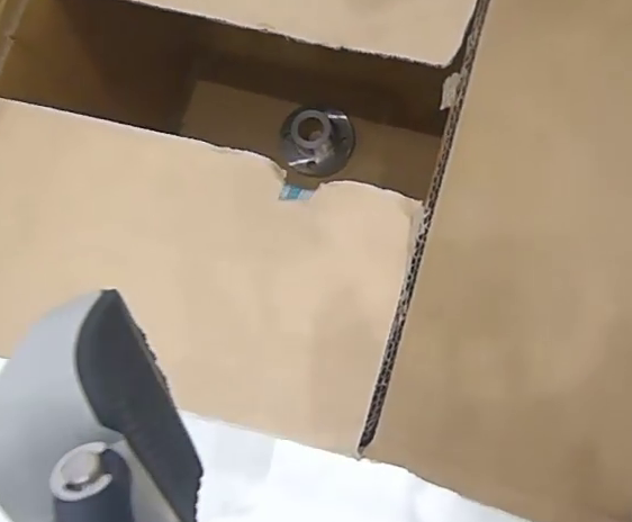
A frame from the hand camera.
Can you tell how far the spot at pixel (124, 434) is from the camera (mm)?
Roughly 93 millimetres
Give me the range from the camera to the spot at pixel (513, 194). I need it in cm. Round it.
Roughly 21 centimetres
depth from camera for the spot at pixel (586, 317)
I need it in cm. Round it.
Roughly 17 centimetres
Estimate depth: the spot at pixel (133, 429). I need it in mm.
Roughly 97 millimetres
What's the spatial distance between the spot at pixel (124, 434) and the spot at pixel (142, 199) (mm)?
Roughly 186 millimetres
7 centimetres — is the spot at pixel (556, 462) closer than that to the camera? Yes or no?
No
